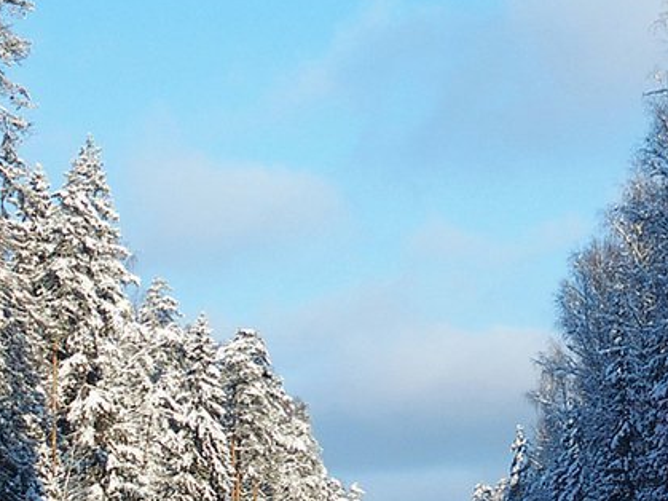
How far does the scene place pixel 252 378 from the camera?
247ft

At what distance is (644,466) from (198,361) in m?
30.9

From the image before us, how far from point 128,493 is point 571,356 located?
20.1 m

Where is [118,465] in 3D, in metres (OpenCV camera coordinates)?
(-8.51, 8.47, 50.59)

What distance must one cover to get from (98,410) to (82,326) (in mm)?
3460

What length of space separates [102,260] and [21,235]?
3.61m

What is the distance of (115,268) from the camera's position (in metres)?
50.7

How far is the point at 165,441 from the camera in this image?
195ft

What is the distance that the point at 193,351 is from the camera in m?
67.0

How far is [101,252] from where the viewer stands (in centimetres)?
5086

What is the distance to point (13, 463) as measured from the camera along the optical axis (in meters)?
42.2

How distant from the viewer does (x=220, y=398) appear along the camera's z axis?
67.5 metres

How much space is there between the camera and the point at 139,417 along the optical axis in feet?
189

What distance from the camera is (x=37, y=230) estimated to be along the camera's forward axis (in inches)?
2095

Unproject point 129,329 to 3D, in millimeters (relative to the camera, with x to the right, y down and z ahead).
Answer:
(-8852, 3412, 55308)

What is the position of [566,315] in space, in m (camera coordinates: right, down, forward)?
(9.43, 2.61, 51.37)

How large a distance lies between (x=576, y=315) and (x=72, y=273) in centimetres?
1999
